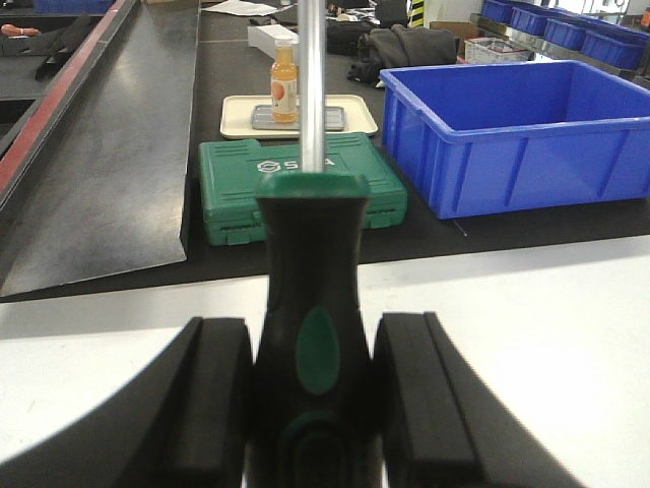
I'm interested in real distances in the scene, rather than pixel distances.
What's the spatial distance between the spot at <474, 121> and the spot at <216, 260>? ~69.2 centimetres
What's the spatial distance between the spot at <377, 470> and the spot at <578, 386>? ~65.9 centimetres
What's the spatial distance between the spot at <393, 322> and the spot at <545, 420>? ~60.7 centimetres
Compare the spot at <474, 121> with the spot at <545, 420>: which one is closer to the camera? the spot at <545, 420>
Taking 20 centimetres as the threshold, is the spot at <393, 322> beyond it from the camera? (Y/N) N
How far back from the lens is the spot at <477, 387>? ~8.6 centimetres
Camera-to-spot at <578, 386> range? ~64.8 centimetres
